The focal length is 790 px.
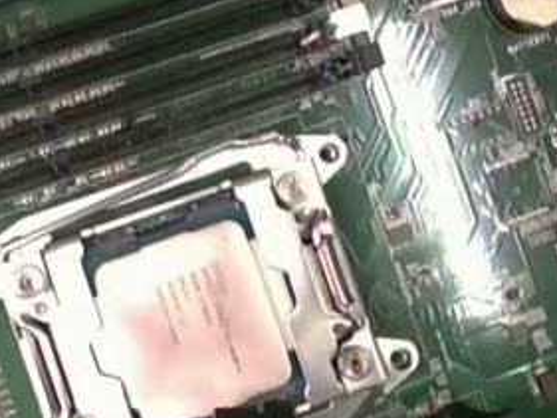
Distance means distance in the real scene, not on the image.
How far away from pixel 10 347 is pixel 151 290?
38 millimetres

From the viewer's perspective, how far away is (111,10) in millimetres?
193

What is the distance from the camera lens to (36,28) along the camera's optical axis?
0.190 metres

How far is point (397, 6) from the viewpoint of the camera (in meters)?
0.208

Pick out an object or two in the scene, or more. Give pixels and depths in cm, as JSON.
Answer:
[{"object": "green board", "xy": [532, 222], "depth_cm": 21.6}, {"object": "socket", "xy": [197, 331], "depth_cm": 19.3}]

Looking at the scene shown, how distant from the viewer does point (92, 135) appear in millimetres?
194

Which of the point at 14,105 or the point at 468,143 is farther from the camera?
the point at 468,143

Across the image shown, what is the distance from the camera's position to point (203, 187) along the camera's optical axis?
19.7 centimetres

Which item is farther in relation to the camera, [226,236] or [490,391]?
[490,391]

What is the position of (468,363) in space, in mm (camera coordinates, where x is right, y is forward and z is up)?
(49, 213, -40)

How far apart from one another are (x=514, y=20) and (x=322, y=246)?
79 mm

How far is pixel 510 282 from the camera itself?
215mm

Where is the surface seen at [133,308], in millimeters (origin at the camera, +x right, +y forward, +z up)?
(-35, 191, -24)

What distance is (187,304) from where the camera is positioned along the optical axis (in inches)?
7.57

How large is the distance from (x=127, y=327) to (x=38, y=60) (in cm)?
7.0

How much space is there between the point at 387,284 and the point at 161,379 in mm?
62

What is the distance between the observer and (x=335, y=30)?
0.189 m
